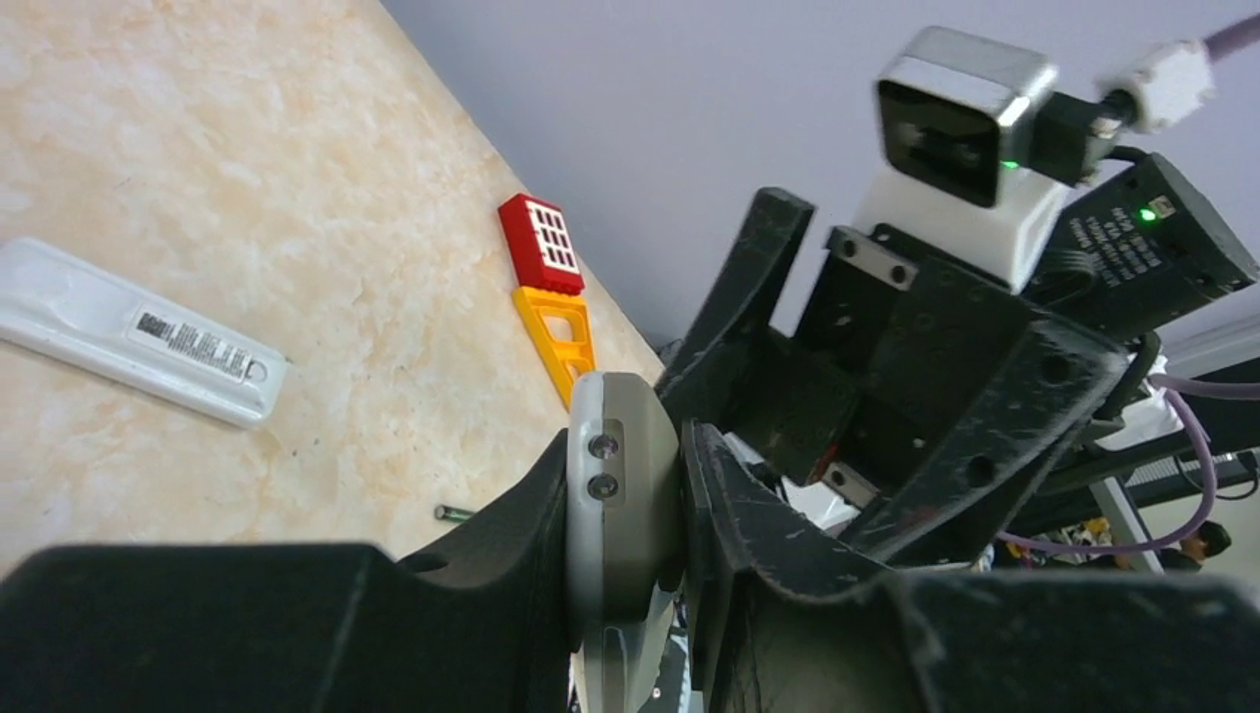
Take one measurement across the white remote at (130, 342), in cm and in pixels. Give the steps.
Actual span ≈ 4.6 cm
Endpoints: (117, 378), (149, 292)
Span in pixels = sqrt((149 - 117)^2 + (378 - 292)^2) = 92 px
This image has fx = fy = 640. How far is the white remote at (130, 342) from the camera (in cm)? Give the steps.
Depth = focal length * actual span / span in pixels = 640 * 4.6 / 92 = 32.0 cm
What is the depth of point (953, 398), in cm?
19.9
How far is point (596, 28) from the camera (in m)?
0.661
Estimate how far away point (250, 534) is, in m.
0.336
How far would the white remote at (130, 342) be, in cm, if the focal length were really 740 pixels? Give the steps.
Depth = focal length * actual span / span in pixels = 740 * 4.6 / 92 = 37.0 cm
